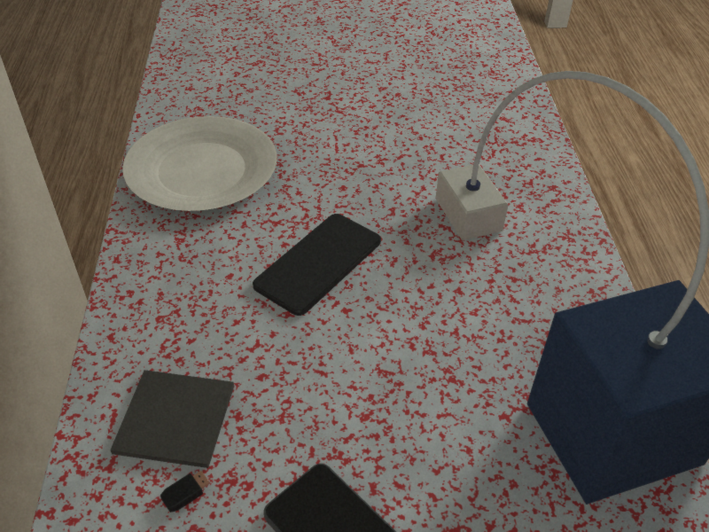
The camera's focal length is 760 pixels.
**Question:** If you measured straight from the plate at (199, 163) to the phone at (316, 264) with a ruler, what would you get? In cm, please.
**Answer:** approx. 23.7 cm

**Question:** The plug at (183, 491) and the tile at (174, 418): distance? In cm, please.
**Answer:** approx. 7.6 cm

**Question:** Report the point-to-point distance between pixel (650, 339) and pixel (564, 396). In cm, please.
**Answer:** approx. 8.7 cm

**Question:** Can you tell me whether the plug at (183, 491) or the plate at (199, 163) is closer to the camera?
**Answer:** the plug

**Question:** Estimate depth: pixel (453, 215). In cm, please.
**Answer:** approx. 88.0 cm

**Question:** Please tell me whether the phone at (316, 264) or the tile at (174, 418) is farther from the camera.
**Answer:** the phone

**Question:** From where the camera sits, does pixel (564, 396) lie nearer than pixel (56, 96)?
**Answer:** yes

**Question:** Quick one: pixel (703, 292) or pixel (322, 426), which is farther out from the camera?
**Answer:** pixel (703, 292)

